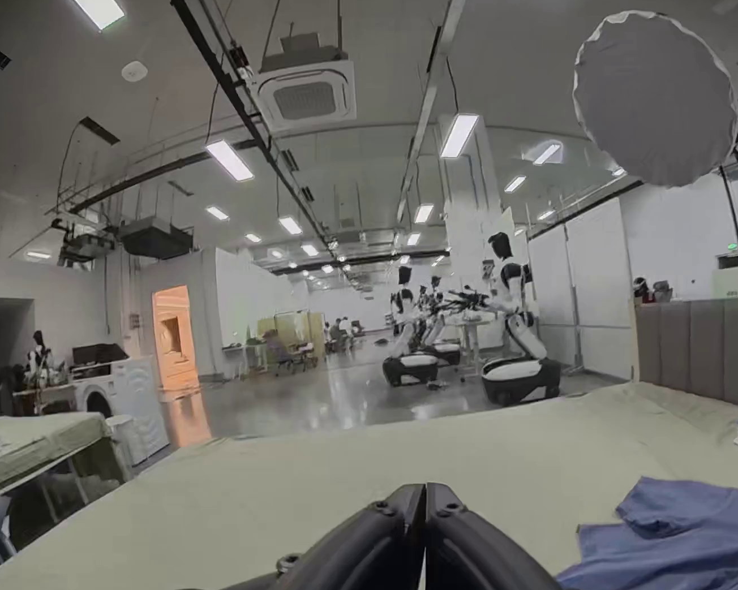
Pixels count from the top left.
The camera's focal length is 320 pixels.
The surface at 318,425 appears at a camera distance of 2873 mm.
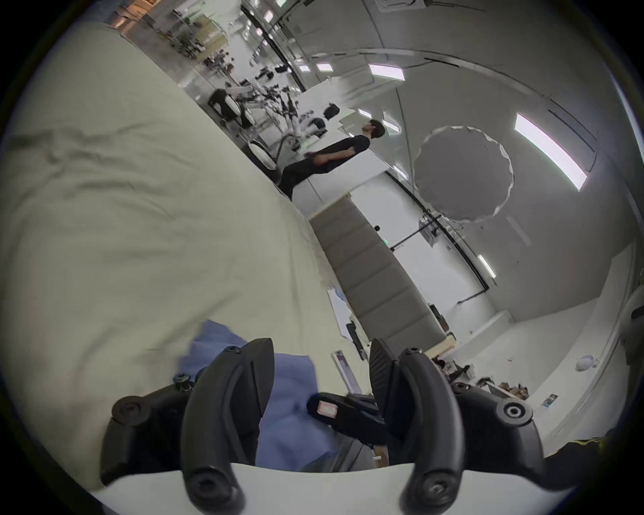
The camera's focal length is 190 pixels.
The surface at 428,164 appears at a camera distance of 1267 mm.
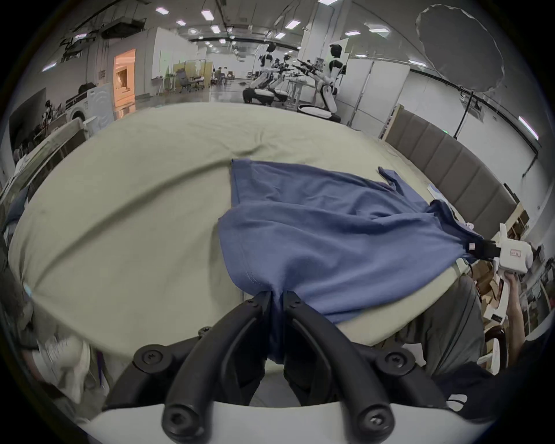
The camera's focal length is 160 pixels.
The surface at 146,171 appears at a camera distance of 248 mm.
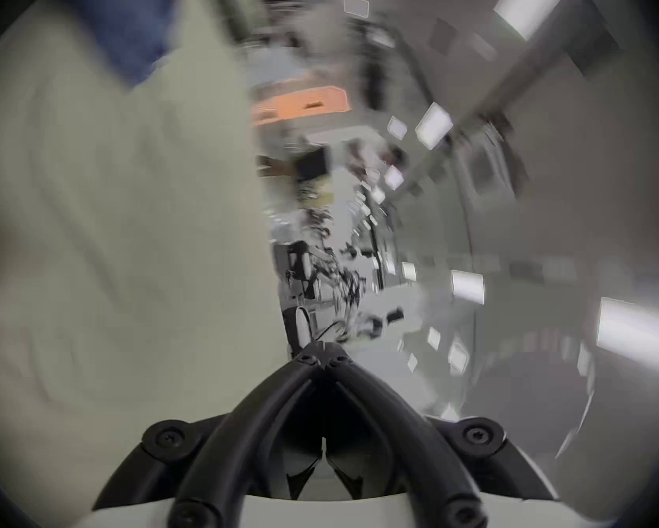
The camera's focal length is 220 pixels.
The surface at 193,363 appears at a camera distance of 329 mm.
